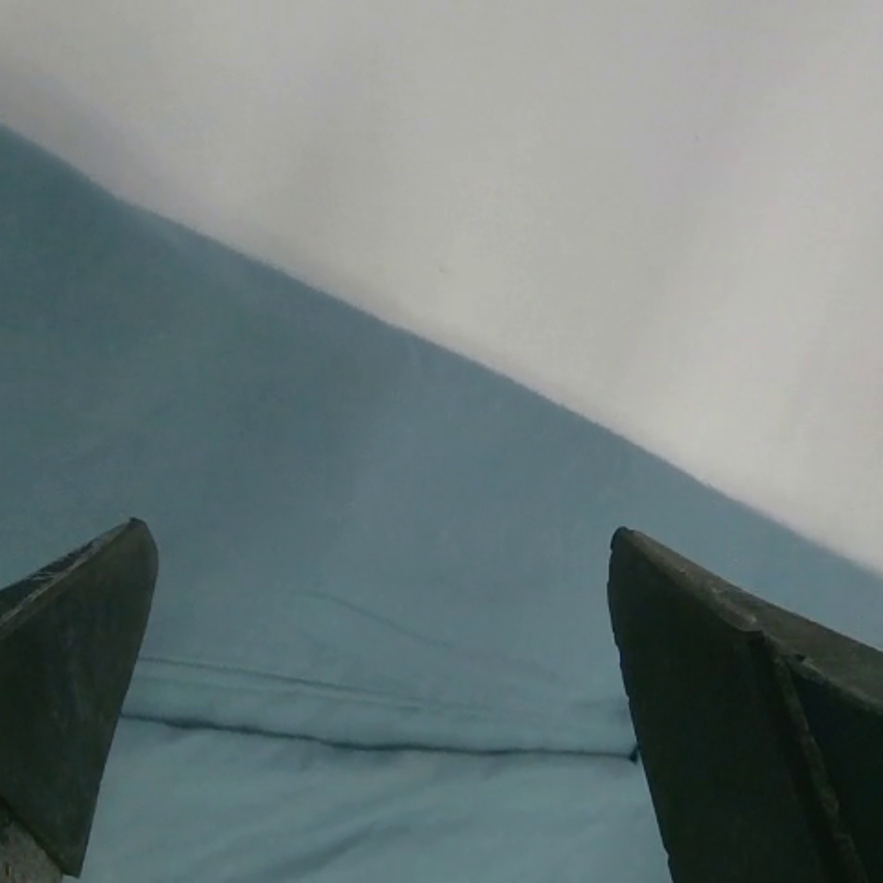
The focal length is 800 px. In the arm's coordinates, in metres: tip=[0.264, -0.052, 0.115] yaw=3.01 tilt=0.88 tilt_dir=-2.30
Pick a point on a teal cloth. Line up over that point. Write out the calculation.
Teal cloth: pixel (57, 372)
Going straight down, the gripper lands at: (171, 445)
Offset right in the picture: about -0.031 m
Offset up in the picture: about 0.023 m
Picture right, in the arm's axes = (cos(yaw), sin(yaw)) = (cos(3.01), sin(3.01)) = (-0.991, 0.131)
Picture up, in the arm's axes = (-sin(yaw), cos(yaw)) = (-0.131, -0.991)
Move = offset right * picture right + offset up * picture up = -0.031 * (-0.991, 0.131) + 0.023 * (-0.131, -0.991) = (0.028, -0.027) m
New position = tip + move = (0.264, -0.052) + (0.028, -0.027) = (0.292, -0.079) m
Distance to move = sqrt(0.028^2 + (-0.027)^2) = 0.039 m
Already lined up (within 0.02 m)? 0.039 >= 0.02, so no
